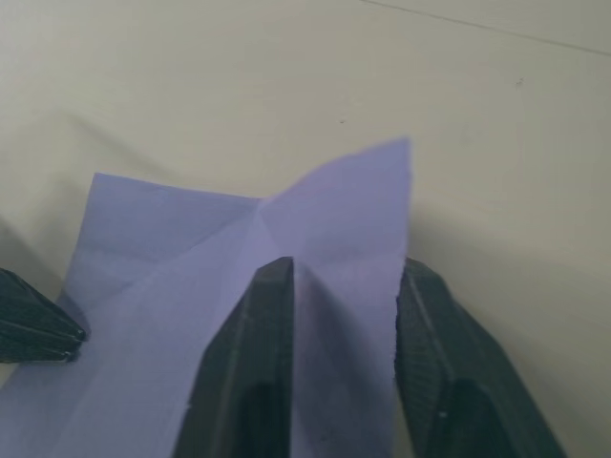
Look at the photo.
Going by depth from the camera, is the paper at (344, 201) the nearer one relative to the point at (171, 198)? Yep
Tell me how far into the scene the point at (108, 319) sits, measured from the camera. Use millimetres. That's 131 millimetres.
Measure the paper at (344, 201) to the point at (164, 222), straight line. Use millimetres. Best guess: 69 millimetres.
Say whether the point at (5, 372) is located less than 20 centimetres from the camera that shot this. Yep
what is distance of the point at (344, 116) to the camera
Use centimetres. Depth: 13.8 centimetres.
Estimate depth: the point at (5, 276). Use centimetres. It's 12.7 centimetres away.
